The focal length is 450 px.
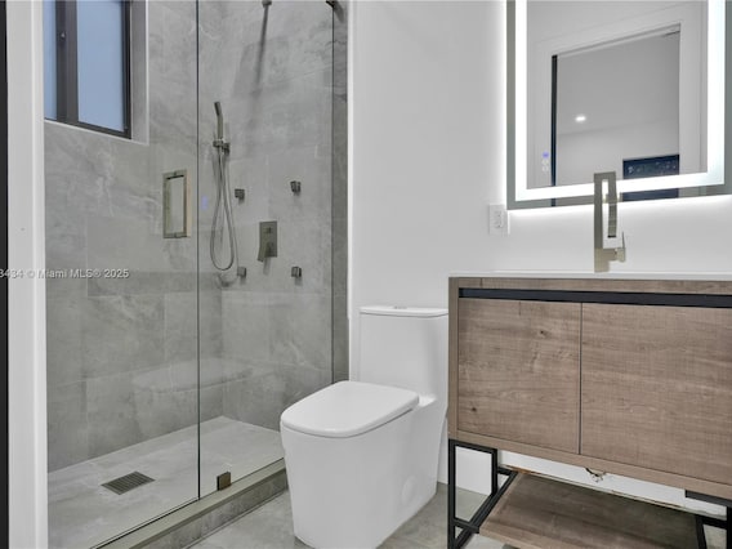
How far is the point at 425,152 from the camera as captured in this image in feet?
6.48

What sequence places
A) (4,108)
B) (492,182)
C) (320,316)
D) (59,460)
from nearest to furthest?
1. (4,108)
2. (59,460)
3. (492,182)
4. (320,316)

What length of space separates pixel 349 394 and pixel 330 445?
0.32 metres

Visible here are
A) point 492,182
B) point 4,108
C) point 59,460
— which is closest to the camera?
point 4,108

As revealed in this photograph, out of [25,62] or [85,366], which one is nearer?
[25,62]

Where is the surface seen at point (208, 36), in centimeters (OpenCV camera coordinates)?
(-71, -107, 205)

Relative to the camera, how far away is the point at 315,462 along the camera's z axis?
54.2 inches

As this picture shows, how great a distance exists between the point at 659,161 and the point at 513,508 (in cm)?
127

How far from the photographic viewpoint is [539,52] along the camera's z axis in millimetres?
1737

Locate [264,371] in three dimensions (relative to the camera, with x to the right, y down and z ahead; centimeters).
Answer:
(-49, 47, 221)

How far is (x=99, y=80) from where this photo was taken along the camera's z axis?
1881mm

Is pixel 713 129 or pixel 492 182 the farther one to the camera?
pixel 492 182

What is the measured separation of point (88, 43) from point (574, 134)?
191 cm

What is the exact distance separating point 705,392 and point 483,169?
1.11m

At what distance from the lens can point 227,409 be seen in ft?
6.78

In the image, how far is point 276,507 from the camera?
1.78m

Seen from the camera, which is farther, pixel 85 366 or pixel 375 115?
pixel 375 115

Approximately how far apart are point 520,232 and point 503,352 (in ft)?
2.05

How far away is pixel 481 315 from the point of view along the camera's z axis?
136 centimetres

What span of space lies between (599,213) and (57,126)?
1887 mm

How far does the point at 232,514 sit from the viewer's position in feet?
5.58

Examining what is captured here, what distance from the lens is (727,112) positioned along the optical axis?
4.67ft

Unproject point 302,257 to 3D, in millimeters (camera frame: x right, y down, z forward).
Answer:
(-307, -84, 2201)
